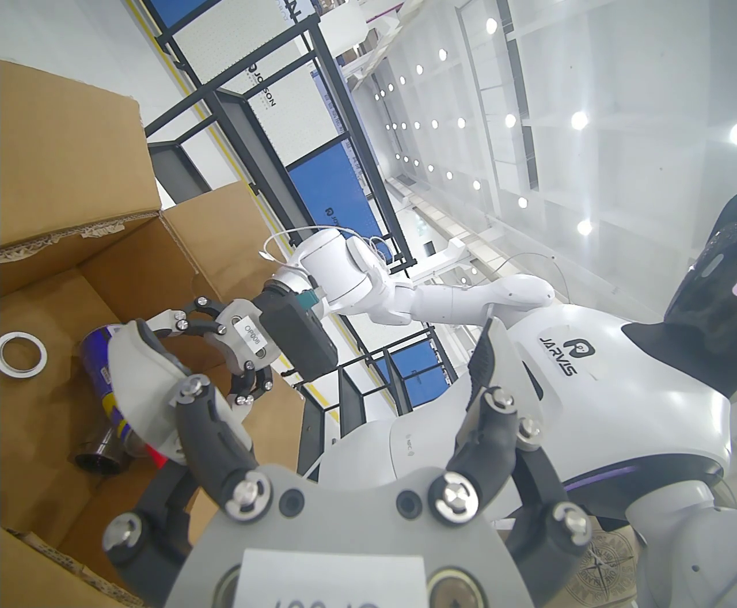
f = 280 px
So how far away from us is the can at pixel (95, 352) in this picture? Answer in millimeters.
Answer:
288 mm
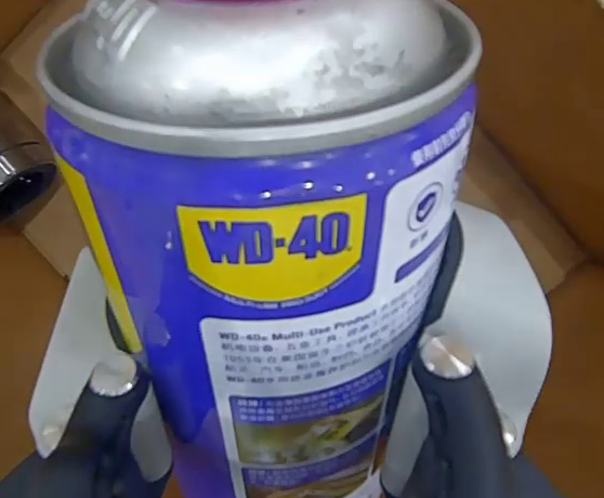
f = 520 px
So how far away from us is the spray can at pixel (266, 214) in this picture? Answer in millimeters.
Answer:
60 mm
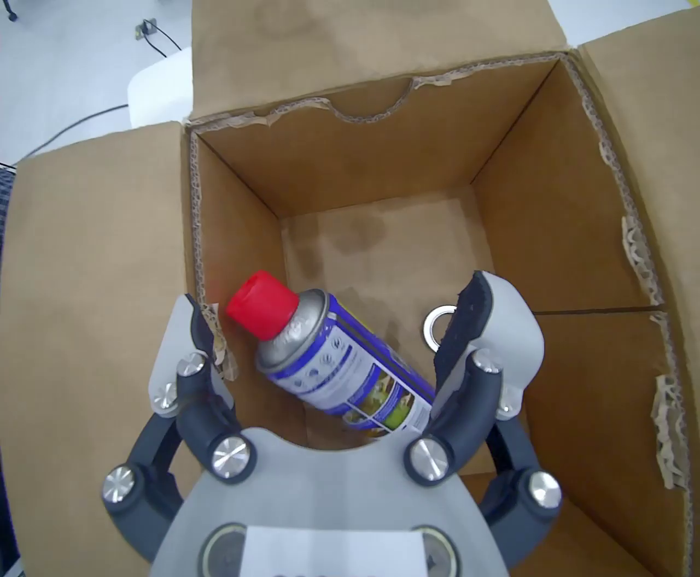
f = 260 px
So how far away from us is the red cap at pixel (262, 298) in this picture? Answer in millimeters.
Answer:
138 mm
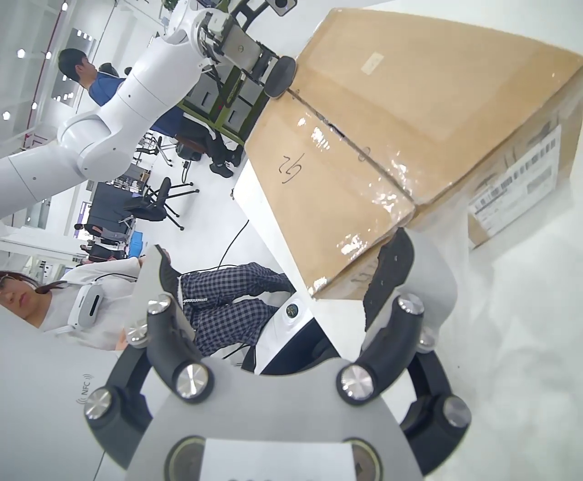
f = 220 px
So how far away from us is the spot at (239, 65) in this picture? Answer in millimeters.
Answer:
311 mm
